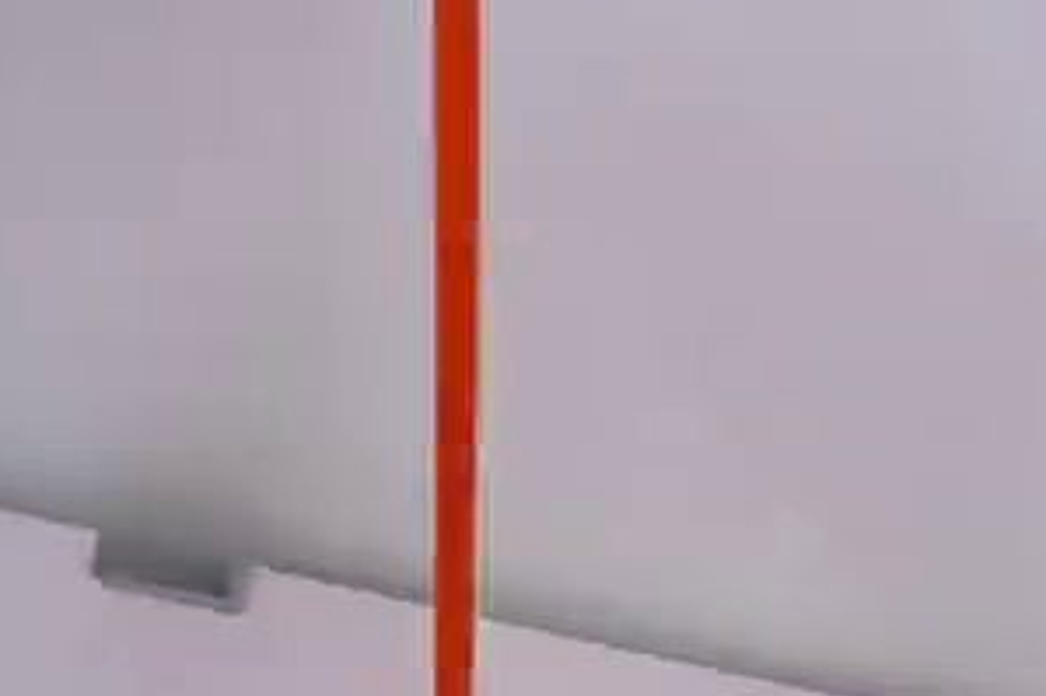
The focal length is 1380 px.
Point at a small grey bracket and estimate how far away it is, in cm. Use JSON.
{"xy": [134, 568], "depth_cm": 58.4}
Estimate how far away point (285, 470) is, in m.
0.614
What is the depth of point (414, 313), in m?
0.580
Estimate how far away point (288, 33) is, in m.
0.512
